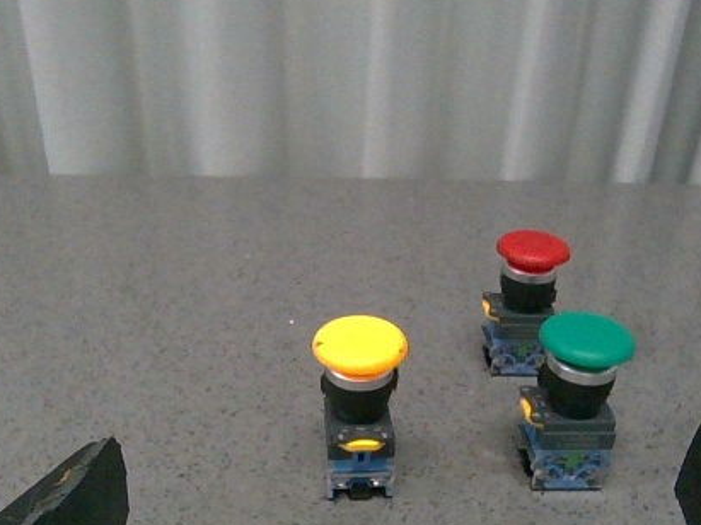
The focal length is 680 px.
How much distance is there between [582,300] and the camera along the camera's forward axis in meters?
0.468

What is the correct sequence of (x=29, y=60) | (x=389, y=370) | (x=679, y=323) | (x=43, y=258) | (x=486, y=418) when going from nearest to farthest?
(x=389, y=370)
(x=486, y=418)
(x=679, y=323)
(x=43, y=258)
(x=29, y=60)

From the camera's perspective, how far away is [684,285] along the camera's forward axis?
1.621ft

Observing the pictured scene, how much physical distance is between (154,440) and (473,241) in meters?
0.317

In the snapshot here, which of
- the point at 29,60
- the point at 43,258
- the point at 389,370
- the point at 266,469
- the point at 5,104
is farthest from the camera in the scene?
the point at 5,104

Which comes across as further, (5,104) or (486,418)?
(5,104)

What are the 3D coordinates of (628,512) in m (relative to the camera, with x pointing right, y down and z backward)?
(0.122, 0.110, -0.294)

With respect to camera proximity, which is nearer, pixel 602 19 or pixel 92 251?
pixel 92 251

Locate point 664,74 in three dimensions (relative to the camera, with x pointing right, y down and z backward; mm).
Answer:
(297, -178, -664)

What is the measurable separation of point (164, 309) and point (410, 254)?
19.1 cm

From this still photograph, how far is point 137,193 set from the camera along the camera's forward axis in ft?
2.088

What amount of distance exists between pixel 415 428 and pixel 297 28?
44.6cm

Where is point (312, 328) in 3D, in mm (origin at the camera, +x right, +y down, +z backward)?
(-24, 41, -425)

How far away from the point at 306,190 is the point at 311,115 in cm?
8.7

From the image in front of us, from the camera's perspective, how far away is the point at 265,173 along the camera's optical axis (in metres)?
0.704

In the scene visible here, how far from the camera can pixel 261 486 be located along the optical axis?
301 mm

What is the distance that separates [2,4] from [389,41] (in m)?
0.362

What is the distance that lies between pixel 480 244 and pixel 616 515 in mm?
287

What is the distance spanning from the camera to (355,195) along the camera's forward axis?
25.43 inches

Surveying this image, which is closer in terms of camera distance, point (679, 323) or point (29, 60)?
point (679, 323)

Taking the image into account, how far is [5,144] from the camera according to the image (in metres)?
0.707

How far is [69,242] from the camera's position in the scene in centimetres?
53.3

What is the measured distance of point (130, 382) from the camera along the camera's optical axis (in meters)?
0.367
